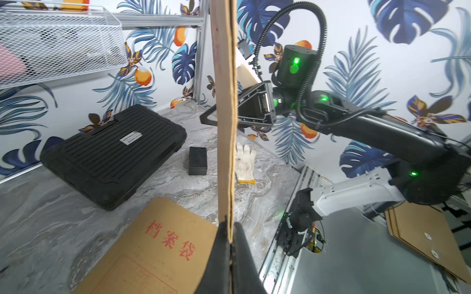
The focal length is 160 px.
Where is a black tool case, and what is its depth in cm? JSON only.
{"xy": [105, 160], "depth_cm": 50.8}
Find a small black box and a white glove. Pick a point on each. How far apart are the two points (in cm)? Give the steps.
Small black box: pixel (198, 160), depth ~ 63.8 cm
White glove: pixel (244, 155), depth ~ 76.3 cm
Gap across the image ~ 18.6 cm
Depth gap = 76.3 - 63.8 = 12.5 cm
Total distance = sqrt(gap across the image**2 + depth gap**2) = sqrt(18.6**2 + 12.5**2) = 22.4 cm
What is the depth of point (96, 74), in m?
0.56
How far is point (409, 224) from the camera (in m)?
0.68
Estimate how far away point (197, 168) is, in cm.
61.7
